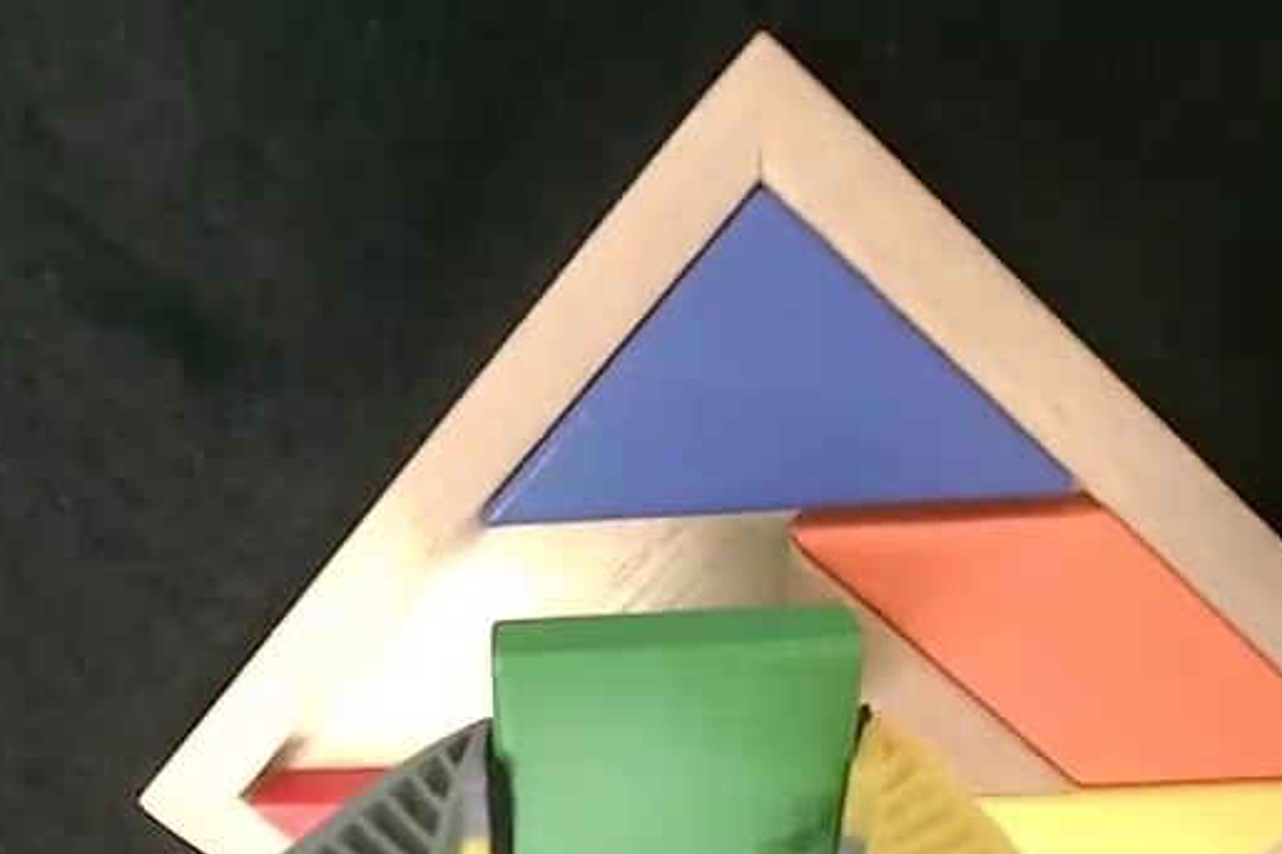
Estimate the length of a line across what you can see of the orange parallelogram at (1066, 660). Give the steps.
True span ≈ 2.6 cm
Opposite edges: (1010, 727), (1157, 555)
Apparent span = √((1157 - 1010)² + (727 - 555)²) = 226 px
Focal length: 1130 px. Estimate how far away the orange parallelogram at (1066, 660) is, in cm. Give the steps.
Distance from the camera = focal length × true span / apparent span = 1130 × 2.6 / 226 = 13.0 cm
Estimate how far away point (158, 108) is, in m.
0.120
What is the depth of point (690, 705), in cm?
11.3
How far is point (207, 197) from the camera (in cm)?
12.3
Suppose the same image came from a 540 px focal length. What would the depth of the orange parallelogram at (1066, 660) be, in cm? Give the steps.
Distance from the camera = focal length × true span / apparent span = 540 × 2.6 / 226 = 6.2 cm
